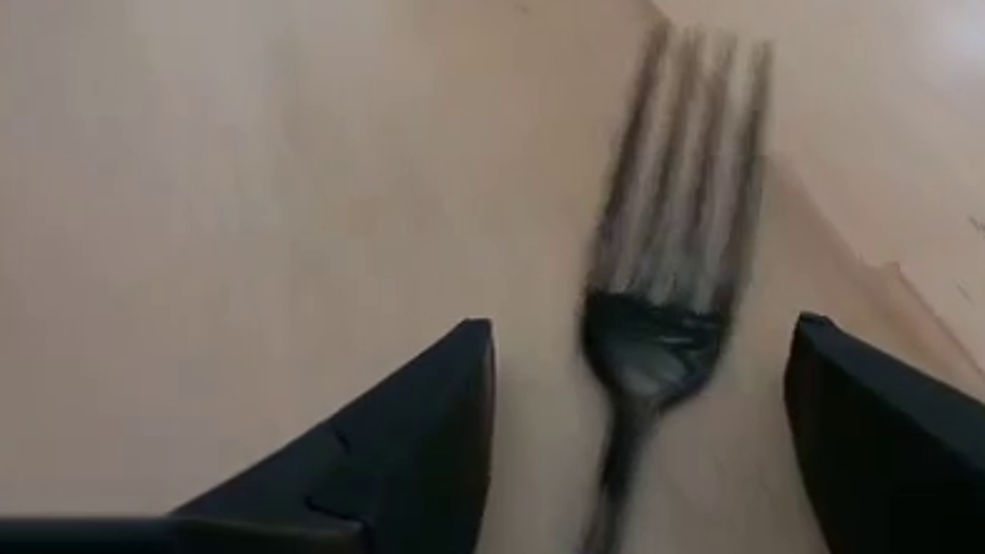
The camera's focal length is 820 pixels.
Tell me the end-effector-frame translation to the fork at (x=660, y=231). Right: 0.2 cm, then up: 0.9 cm, then forward: 2.0 cm
